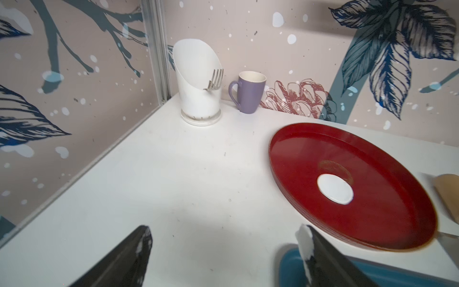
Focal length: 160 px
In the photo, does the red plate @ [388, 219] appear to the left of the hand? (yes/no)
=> no
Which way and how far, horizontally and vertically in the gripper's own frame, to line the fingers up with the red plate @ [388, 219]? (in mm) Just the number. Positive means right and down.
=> [283, 156]
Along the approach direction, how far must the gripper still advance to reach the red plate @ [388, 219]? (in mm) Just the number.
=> 130
